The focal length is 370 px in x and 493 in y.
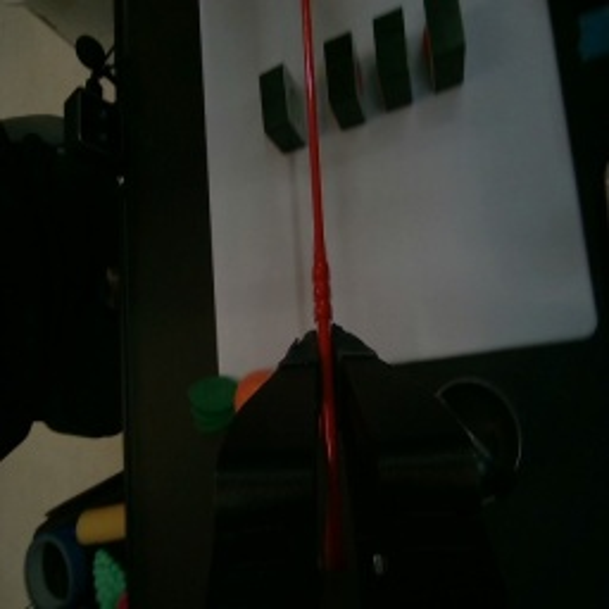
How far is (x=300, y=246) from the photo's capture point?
0.925 ft

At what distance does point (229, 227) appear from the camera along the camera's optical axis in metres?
0.306

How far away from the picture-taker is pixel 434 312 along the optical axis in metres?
0.246

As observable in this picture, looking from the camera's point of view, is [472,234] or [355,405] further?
[472,234]

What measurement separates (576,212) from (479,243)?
54 mm

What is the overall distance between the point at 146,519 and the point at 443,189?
31.5cm

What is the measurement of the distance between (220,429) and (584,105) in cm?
29.7

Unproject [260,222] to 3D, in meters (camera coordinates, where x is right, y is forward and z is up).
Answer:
(-0.037, 0.295, 0.049)

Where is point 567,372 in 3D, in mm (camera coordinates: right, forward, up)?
(156, 220, -30)

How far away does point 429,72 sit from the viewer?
0.250 meters

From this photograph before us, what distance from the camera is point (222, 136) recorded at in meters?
0.311

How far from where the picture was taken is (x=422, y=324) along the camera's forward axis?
0.815 ft

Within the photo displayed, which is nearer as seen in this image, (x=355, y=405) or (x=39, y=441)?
(x=355, y=405)

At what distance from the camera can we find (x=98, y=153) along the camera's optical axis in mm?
338

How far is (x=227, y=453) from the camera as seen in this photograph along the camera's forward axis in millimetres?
74

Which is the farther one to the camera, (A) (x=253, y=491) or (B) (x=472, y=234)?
(B) (x=472, y=234)

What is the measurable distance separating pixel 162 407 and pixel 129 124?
0.664 ft

